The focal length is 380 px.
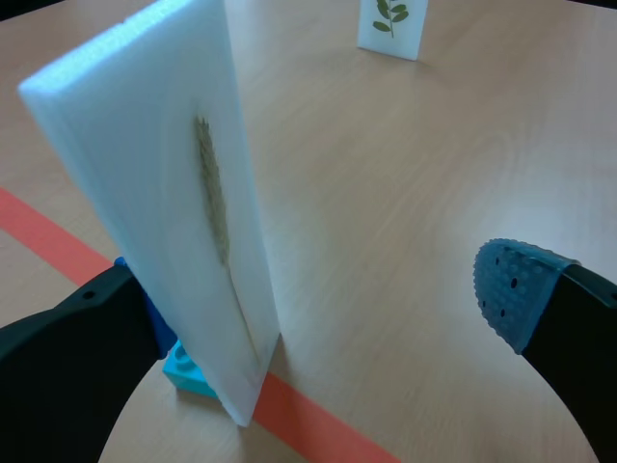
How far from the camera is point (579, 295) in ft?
0.250

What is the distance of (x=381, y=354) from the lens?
0.576 ft

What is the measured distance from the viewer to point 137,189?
0.068 meters

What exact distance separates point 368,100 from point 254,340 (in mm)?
241

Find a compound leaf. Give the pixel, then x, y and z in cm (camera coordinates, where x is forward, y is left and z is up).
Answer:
[390,21], at (35.0, -7.3, 20.3)

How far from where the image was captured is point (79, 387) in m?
0.075

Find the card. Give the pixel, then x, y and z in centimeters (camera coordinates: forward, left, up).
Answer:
(154, 175), at (7.2, 3.0, 1.2)

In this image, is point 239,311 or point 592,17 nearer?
point 239,311

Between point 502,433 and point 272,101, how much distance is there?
0.277 m

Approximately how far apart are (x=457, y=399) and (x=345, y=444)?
5.2cm

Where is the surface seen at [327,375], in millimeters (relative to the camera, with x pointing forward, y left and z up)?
(169, -7, -61)

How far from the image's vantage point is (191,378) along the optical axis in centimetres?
15.3

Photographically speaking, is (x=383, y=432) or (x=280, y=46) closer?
(x=383, y=432)

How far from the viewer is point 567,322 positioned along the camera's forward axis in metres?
0.080

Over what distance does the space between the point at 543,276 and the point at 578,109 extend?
1.008ft

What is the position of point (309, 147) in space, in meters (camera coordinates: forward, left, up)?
(0.276, 0.002, 0.067)

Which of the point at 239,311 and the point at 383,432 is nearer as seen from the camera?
the point at 239,311

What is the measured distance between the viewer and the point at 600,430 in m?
0.077

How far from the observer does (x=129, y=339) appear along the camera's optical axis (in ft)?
0.288
